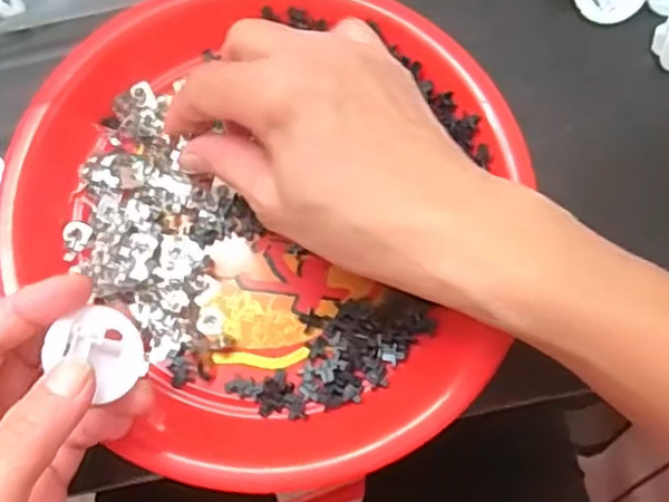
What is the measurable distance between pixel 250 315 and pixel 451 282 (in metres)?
0.11

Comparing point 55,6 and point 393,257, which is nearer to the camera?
point 393,257

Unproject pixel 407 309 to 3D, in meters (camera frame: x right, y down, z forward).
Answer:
(0.032, 0.026, 0.317)

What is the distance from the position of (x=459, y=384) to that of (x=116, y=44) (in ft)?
0.73

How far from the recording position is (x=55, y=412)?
21.5 cm

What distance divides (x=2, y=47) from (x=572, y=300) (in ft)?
0.99

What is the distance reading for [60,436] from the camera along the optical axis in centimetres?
21.7

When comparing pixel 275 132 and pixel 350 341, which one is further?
pixel 350 341

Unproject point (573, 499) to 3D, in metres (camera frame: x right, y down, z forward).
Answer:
(0.161, 0.168, 0.501)

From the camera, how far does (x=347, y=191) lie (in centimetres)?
23.4

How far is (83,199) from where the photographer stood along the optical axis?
326 millimetres

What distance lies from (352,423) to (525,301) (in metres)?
0.10

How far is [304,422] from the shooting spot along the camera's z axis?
0.990 ft

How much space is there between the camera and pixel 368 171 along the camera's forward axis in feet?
0.77

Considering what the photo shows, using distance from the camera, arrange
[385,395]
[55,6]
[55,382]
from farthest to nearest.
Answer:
[55,6], [385,395], [55,382]

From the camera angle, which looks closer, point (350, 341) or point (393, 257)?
point (393, 257)

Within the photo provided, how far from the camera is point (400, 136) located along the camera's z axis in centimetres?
23.6

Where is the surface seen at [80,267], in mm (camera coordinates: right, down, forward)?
(-115, 7, 316)

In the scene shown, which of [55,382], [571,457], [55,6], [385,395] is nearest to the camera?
[55,382]

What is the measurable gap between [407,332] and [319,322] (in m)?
0.04

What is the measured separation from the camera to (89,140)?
33.1 cm

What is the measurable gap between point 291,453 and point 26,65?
9.35 inches

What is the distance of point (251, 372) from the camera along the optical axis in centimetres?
31.1
